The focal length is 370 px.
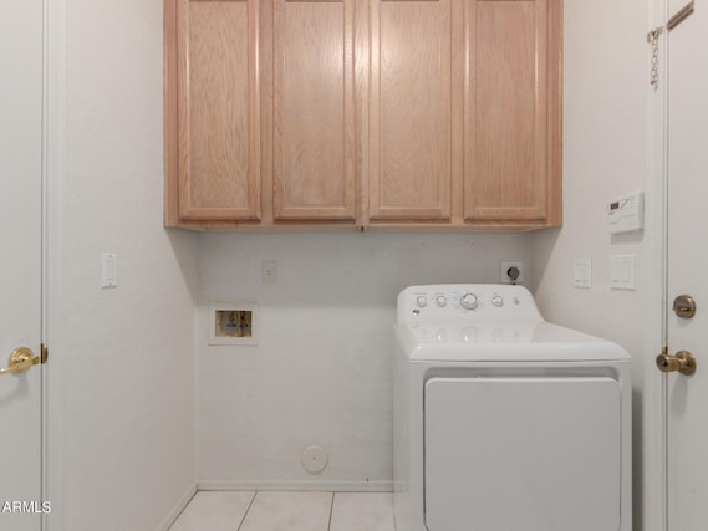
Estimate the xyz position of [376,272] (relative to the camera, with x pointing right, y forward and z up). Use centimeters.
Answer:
(12, 190, -4)

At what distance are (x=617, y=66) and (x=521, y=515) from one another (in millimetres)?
1419

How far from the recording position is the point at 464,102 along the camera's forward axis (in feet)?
5.08

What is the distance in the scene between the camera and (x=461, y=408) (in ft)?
3.36

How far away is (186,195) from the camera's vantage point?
1.60 meters

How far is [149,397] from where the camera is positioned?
1.49 meters

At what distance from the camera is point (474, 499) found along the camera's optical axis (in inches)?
40.1

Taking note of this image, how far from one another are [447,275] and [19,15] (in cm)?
174

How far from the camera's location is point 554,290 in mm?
1639

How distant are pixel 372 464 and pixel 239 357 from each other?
859mm

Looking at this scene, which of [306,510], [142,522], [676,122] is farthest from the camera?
[306,510]

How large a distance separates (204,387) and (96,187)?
3.69ft

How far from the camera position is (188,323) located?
1842 millimetres

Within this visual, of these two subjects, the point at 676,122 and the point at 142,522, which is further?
the point at 142,522

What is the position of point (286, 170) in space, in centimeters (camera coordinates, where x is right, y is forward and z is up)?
(-28, 159, 40)

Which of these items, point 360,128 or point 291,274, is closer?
point 360,128

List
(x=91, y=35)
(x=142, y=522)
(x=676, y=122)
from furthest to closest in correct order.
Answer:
(x=142, y=522) → (x=91, y=35) → (x=676, y=122)

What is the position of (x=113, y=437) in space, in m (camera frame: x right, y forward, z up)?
(-0.81, 1.28, -0.58)

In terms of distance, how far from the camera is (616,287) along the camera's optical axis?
1.22 metres

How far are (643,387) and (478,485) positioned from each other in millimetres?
583

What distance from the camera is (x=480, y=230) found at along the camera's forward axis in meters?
1.81

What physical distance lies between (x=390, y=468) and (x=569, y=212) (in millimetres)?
1469

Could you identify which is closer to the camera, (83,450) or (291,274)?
(83,450)
